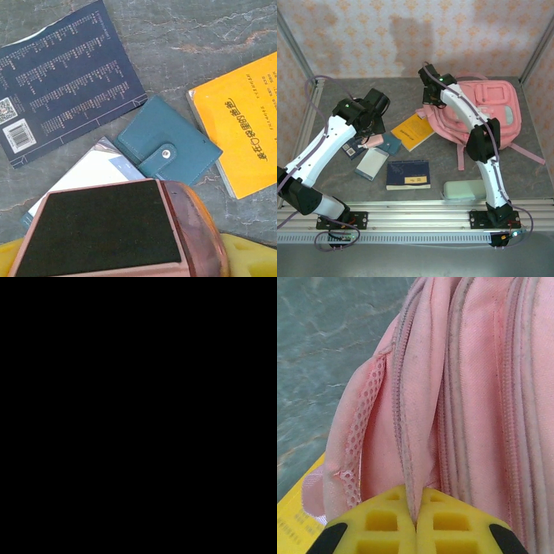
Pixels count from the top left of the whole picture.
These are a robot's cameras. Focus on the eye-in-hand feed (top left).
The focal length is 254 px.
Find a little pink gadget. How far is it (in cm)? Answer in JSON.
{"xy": [109, 239], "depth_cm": 7.2}
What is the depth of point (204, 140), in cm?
28.8
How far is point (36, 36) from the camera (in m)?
0.29
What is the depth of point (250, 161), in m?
0.30
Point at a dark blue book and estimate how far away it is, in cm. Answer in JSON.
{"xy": [55, 81], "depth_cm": 30.0}
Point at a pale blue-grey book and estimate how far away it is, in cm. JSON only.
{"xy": [91, 175], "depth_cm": 29.6}
